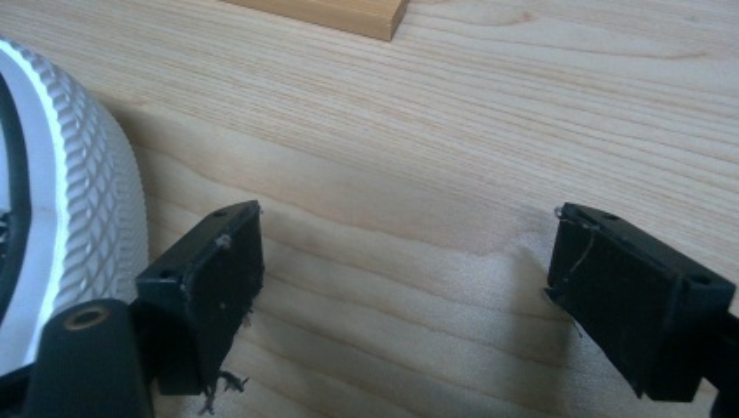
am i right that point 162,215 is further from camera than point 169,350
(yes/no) Yes
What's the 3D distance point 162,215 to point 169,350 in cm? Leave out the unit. 6.2
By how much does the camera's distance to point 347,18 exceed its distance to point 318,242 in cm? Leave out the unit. 3.7
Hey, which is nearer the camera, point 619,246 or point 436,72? point 619,246
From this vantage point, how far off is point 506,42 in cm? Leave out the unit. 14.6
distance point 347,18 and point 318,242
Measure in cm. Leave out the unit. 9.1
